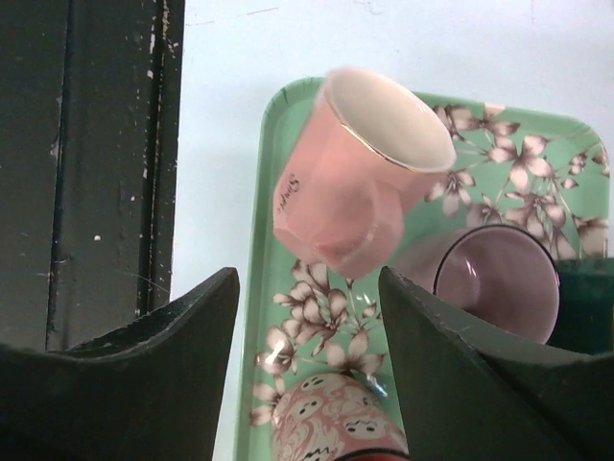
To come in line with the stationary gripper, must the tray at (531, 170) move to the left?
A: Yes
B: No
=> A
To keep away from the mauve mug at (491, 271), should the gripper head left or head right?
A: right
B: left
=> B
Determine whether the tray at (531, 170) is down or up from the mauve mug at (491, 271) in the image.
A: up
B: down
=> A
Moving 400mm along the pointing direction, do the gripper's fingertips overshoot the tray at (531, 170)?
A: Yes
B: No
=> A
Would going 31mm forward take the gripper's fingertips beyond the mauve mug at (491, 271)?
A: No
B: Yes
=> A
